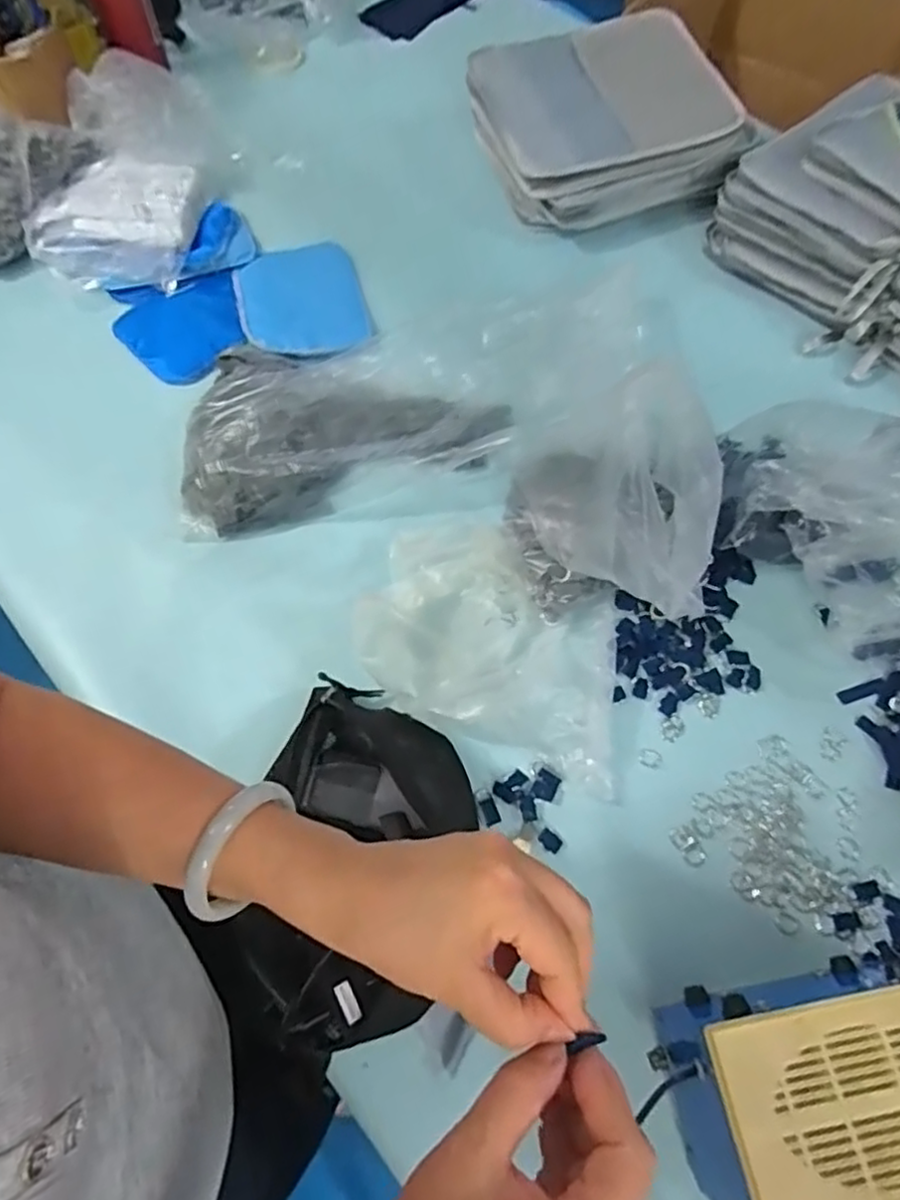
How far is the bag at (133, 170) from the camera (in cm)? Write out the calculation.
Edges: (116, 49), (116, 287)
Actual size: about 30.8 cm
Size in pixels = 287 - 49 = 238 px
Focal length: about 660 px
Distance from the camera = focal length * actual size / size in pixels = 660 * 30.8 / 238 = 85.4 cm
